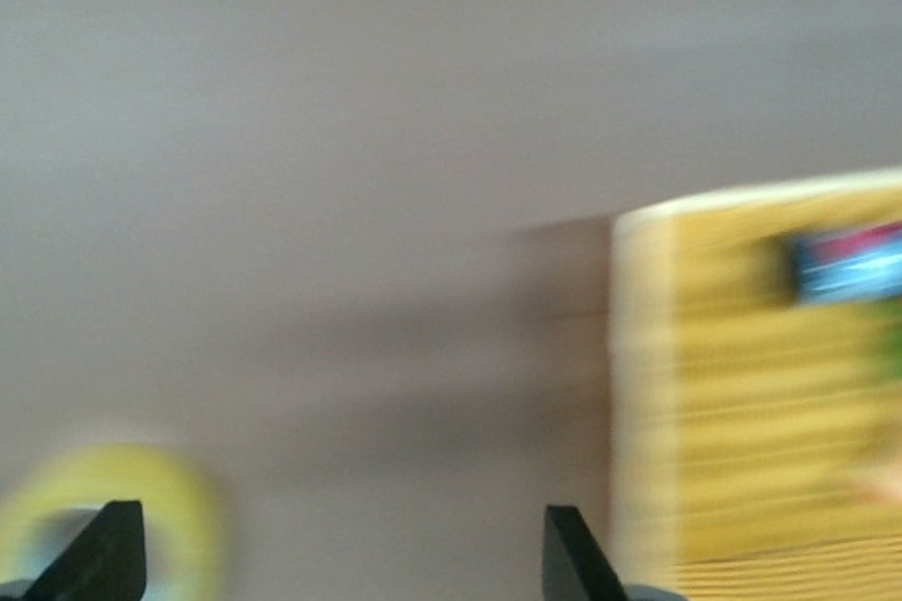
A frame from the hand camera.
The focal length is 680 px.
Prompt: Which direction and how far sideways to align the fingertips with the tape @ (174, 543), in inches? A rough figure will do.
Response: Left by 5 inches

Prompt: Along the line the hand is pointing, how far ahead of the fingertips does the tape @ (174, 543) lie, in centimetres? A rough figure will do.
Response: 22 centimetres

